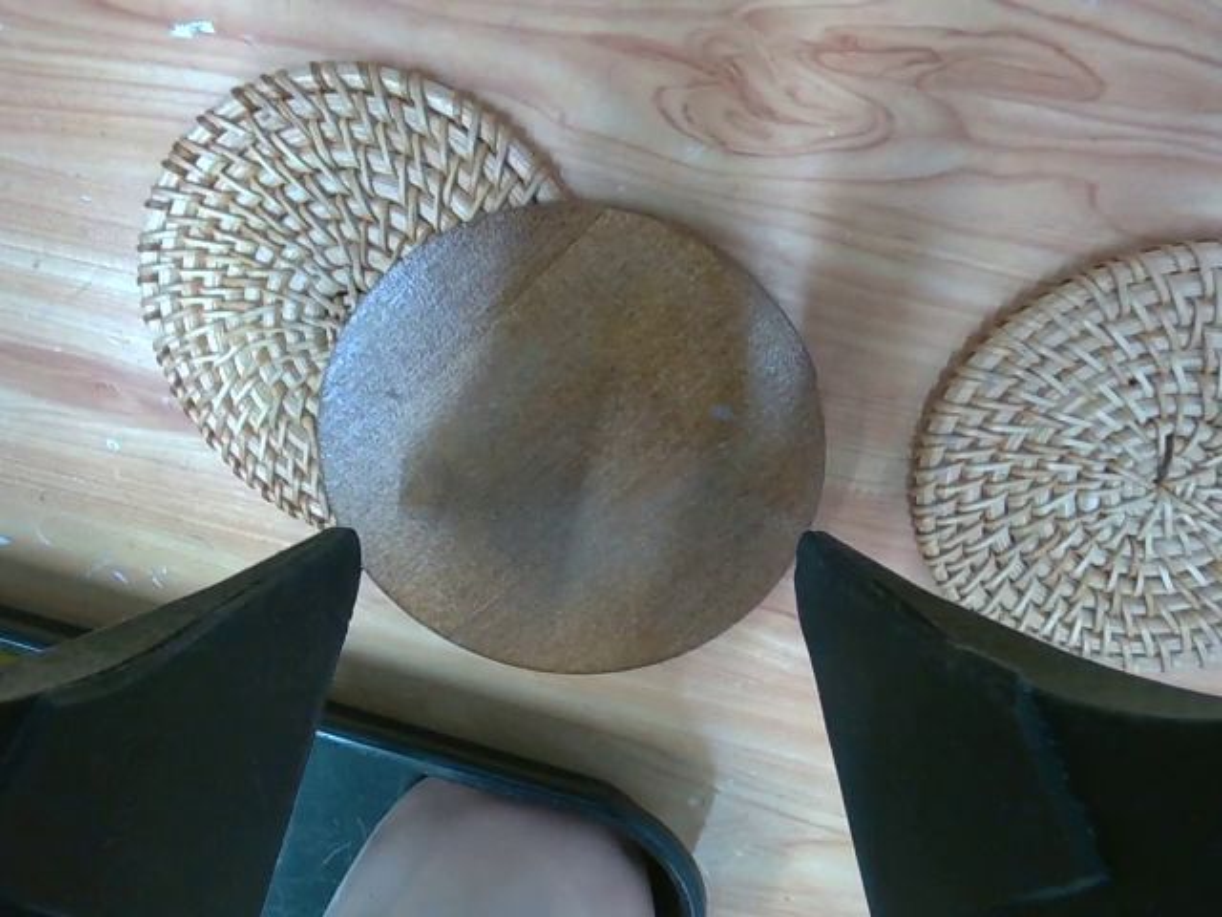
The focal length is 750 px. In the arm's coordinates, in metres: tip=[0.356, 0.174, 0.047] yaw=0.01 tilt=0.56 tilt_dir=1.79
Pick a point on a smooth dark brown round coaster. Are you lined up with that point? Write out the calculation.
Smooth dark brown round coaster: at (573, 430)
Going straight down, the gripper lands at: (582, 527)
Gap right in the image ≈ -0.002 m
Gap up in the image ≈ 0.021 m
Image right, in the arm's axes = (cos(yaw), sin(yaw)) = (cos(0.01), sin(0.01)) = (1.000, 0.010)
Image up, in the arm's axes = (-sin(yaw), cos(yaw)) = (-0.010, 1.000)
Move = gap right × image right + gap up × image up = -0.002 × (1.000, 0.010) + 0.021 × (-0.010, 1.000) = (-0.002, 0.021) m
Goal = tip + move = (0.356, 0.174) + (-0.002, 0.021) = (0.354, 0.195) m
Length of the move = √((-0.002)² + 0.021²) = 0.021 m
Lined up (within 0.02 m)? 0.021 ≥ 0.02, so no
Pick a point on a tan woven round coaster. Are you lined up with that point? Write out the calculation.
Tan woven round coaster: at (285, 213)
Going straight down, the gripper lands at: (582, 527)
Gap right in the image ≈ -0.068 m
Gap up in the image ≈ 0.064 m
Image right, in the arm's axes = (cos(yaw), sin(yaw)) = (cos(0.01), sin(0.01)) = (1.000, 0.010)
Image up, in the arm's axes = (-sin(yaw), cos(yaw)) = (-0.010, 1.000)
Move = gap right × image right + gap up × image up = -0.068 × (1.000, 0.010) + 0.064 × (-0.010, 1.000) = (-0.069, 0.063) m
Goal = tip + move = (0.356, 0.174) + (-0.069, 0.063) = (0.287, 0.237) m
Length of the move = √((-0.069)² + 0.063²) = 0.093 m
Lined up (within 0.02 m)? 0.093 ≥ 0.02, so no
